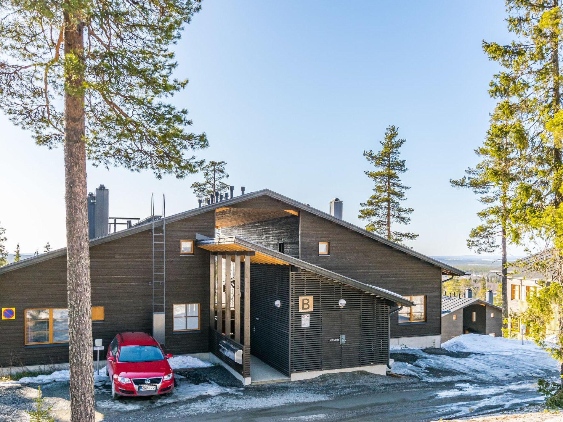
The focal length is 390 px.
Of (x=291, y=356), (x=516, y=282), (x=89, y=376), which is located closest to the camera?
(x=89, y=376)

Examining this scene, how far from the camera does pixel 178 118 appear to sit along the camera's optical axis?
789 centimetres

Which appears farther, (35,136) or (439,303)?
(439,303)

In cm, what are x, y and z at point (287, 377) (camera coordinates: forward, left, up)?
(1218, -20, -524)

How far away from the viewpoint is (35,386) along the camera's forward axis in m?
11.3

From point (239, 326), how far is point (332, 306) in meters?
3.10

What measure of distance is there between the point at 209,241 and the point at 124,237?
312 cm

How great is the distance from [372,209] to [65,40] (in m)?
24.9

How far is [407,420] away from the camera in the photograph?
29.5 feet

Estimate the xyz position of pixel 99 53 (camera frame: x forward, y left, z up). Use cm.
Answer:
(688, 316, 274)

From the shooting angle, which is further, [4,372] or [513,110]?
[4,372]

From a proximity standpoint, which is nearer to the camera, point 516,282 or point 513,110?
point 513,110

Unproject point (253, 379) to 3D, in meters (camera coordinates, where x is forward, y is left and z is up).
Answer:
(11.86, 0.84, -5.15)

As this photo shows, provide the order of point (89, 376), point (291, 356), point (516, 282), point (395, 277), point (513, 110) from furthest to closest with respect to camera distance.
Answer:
1. point (516, 282)
2. point (395, 277)
3. point (291, 356)
4. point (513, 110)
5. point (89, 376)

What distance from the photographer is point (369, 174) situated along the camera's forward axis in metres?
29.1

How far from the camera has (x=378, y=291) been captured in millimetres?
12572

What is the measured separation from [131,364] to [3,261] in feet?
146

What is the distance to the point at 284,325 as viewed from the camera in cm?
1271

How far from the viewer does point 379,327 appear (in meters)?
13.3

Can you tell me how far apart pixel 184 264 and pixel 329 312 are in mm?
5652

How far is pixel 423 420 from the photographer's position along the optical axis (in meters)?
8.92

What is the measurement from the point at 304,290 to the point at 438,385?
5128mm

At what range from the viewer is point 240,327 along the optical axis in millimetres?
13415
